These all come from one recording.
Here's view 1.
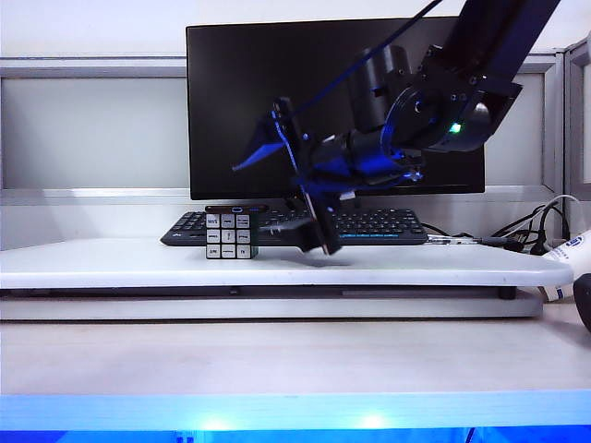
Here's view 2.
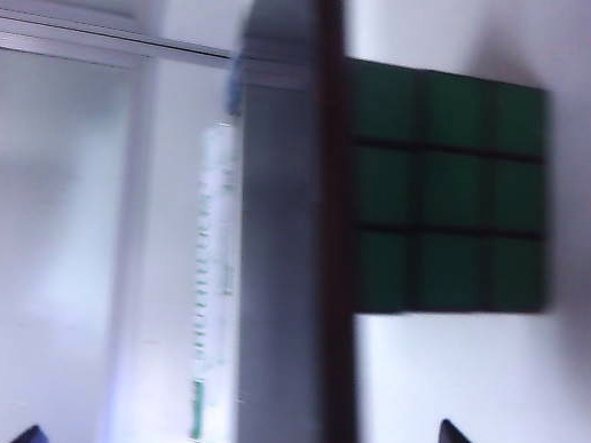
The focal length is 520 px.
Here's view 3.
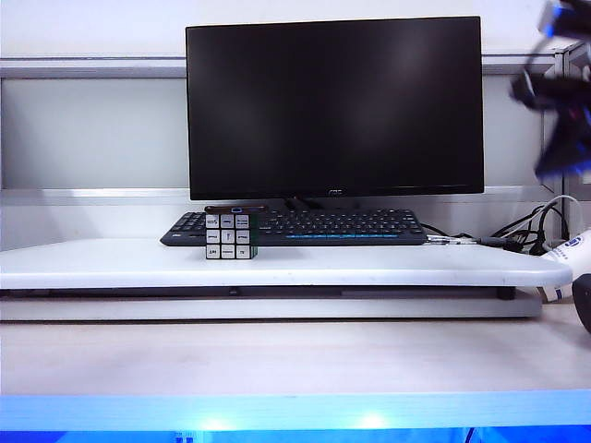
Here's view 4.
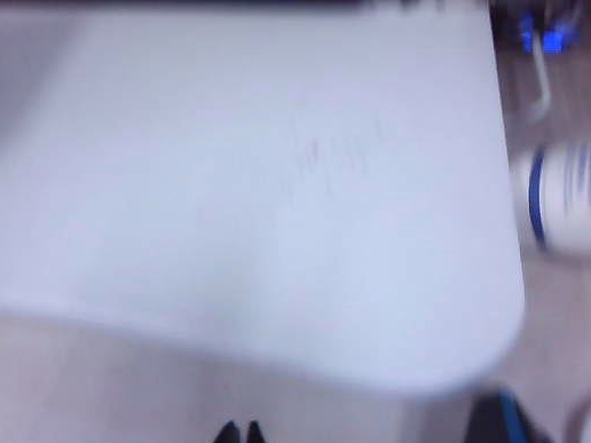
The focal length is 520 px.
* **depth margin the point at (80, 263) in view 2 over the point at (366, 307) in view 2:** 55.3 centimeters
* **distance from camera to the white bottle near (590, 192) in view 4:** 24.4 centimeters
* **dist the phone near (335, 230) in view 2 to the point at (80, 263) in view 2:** 63.6 centimeters
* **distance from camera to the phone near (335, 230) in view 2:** 10.0 centimeters
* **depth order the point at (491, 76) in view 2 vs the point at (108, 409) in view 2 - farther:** The point at (108, 409) in view 2
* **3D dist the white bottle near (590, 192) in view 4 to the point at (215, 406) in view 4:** 20.5 centimeters
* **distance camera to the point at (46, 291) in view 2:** 64.9 centimeters
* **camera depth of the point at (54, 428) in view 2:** 62.7 centimeters
